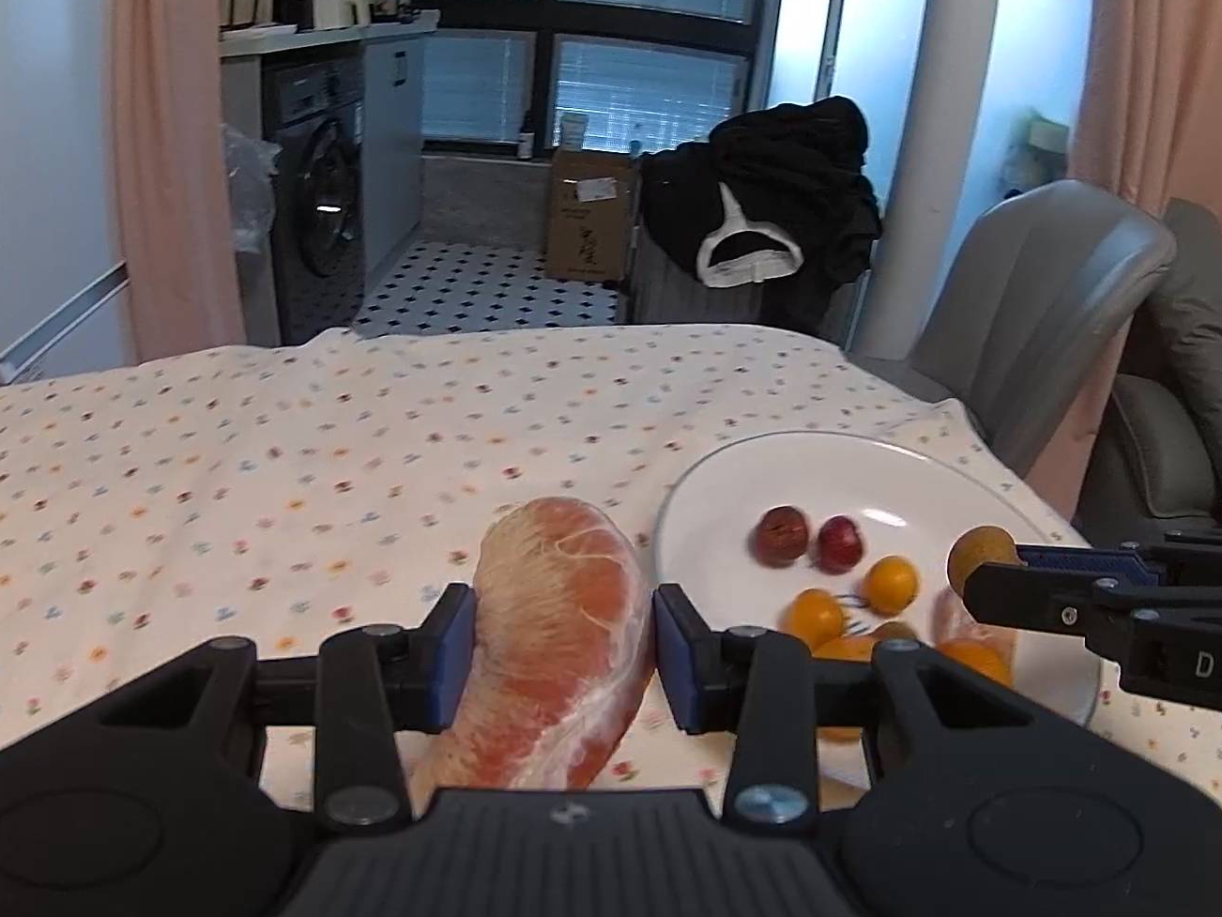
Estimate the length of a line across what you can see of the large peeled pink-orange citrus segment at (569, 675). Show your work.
Actual size: about 3.2 cm
Edges: (475, 646), (641, 698)
Size in pixels = sqrt((641 - 475)^2 + (698 - 646)^2) = 174 px
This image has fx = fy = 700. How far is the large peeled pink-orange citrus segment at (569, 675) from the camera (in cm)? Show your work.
Depth = focal length * actual size / size in pixels = 700 * 3.2 / 174 = 12.9 cm
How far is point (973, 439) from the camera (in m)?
0.413
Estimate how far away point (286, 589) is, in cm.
27.4
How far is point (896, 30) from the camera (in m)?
1.168
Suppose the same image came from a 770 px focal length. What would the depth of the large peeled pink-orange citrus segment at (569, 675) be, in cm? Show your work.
Depth = focal length * actual size / size in pixels = 770 * 3.2 / 174 = 14.2 cm
